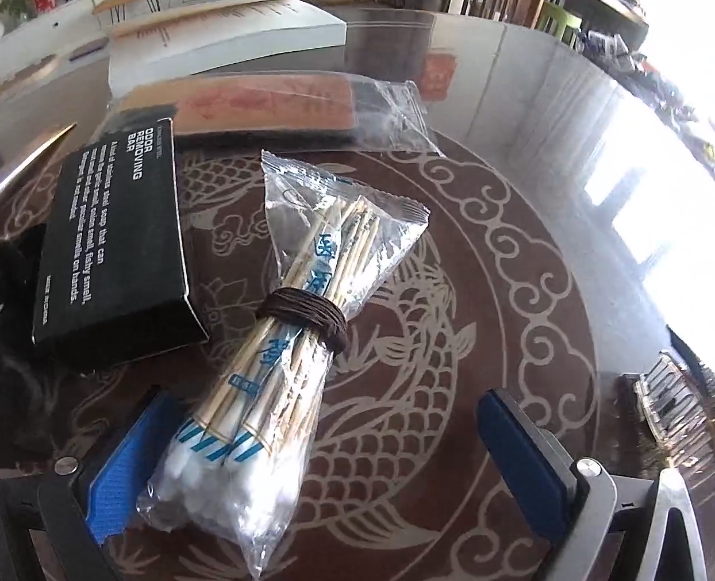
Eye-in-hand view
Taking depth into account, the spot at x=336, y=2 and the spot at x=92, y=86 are 219.8 cm apart.
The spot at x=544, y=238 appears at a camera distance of 18.7 cm.
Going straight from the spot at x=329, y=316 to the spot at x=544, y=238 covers 14.7 cm.
